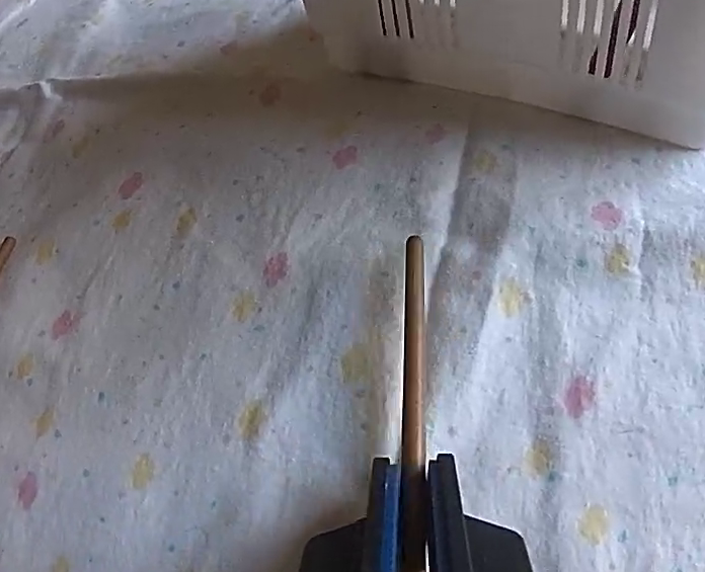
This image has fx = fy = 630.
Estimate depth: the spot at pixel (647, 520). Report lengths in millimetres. The camera is 116 mm from the spot at pixel (647, 520).
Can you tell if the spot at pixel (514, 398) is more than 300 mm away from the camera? No.
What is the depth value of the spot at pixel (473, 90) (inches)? 7.4 in, roughly.
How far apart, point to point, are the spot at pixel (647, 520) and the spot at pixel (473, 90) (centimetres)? Best guess: 13.5 cm.
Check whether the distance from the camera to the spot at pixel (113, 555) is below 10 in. Yes.
